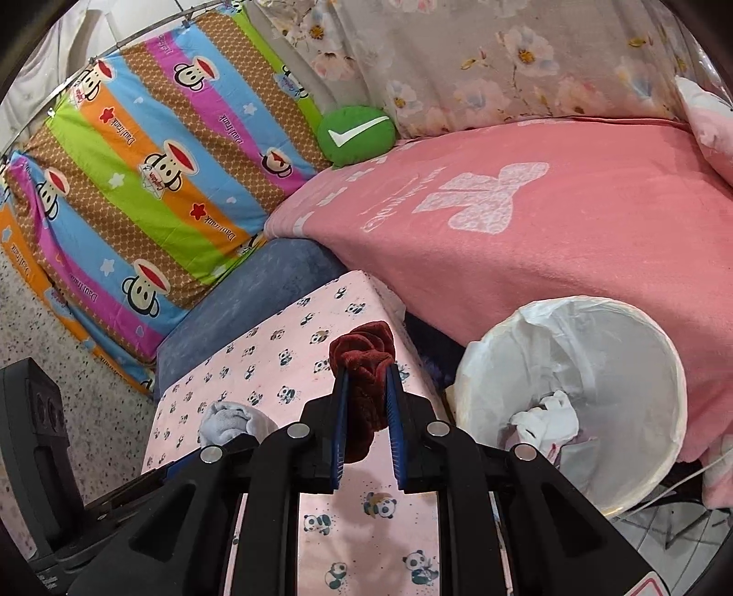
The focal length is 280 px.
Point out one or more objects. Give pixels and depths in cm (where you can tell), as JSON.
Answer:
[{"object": "dark red scrunchie", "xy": [361, 366], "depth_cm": 11.3}, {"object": "white-lined bin", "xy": [642, 366]}]

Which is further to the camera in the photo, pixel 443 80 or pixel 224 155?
pixel 224 155

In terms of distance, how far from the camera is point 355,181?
2.893 feet

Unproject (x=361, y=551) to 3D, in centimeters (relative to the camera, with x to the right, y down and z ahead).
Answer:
(-0.6, 22.6, 19.2)

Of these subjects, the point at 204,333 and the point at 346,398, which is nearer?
the point at 346,398

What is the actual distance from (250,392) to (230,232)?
0.79 metres

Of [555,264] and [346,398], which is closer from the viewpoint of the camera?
[346,398]

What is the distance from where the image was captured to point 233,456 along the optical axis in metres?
0.07

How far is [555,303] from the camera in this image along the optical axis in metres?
0.27

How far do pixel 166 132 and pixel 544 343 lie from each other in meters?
1.22

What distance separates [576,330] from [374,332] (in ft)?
0.94

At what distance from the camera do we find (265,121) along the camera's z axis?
931mm

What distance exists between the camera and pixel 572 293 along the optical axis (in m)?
0.28

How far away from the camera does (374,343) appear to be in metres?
0.12

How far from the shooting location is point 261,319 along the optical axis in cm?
77.0

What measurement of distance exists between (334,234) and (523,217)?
1.500 feet

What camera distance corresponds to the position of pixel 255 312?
76.5cm

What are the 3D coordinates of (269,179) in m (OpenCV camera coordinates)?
(-0.405, -0.532, 1.031)
